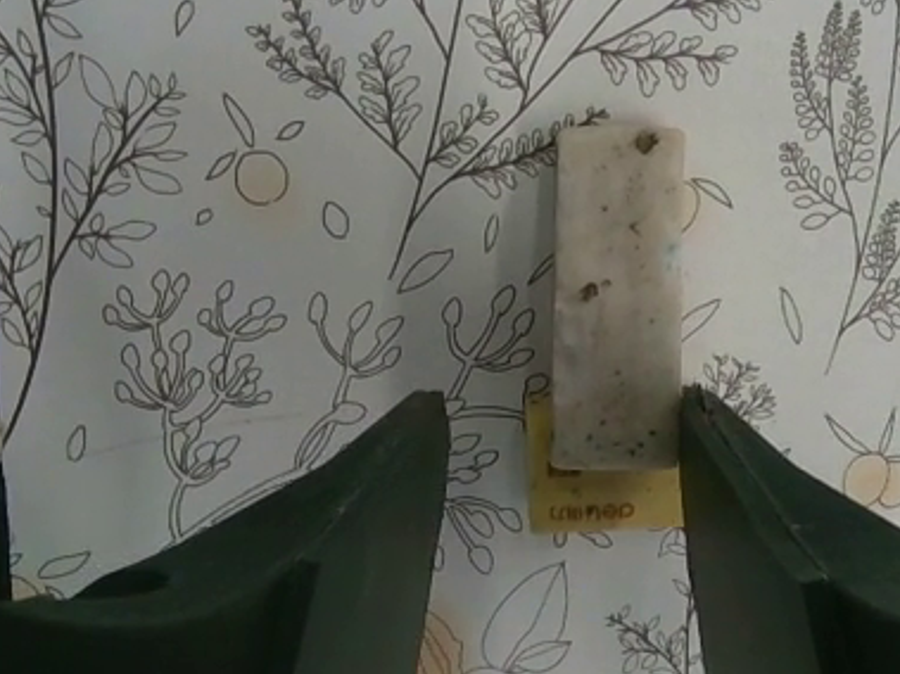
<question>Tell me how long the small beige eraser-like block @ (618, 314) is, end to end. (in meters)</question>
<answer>around 0.05m</answer>
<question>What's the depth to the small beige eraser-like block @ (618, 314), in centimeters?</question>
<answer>around 15cm</answer>
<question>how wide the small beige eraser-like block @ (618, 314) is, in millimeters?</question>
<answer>around 19mm</answer>
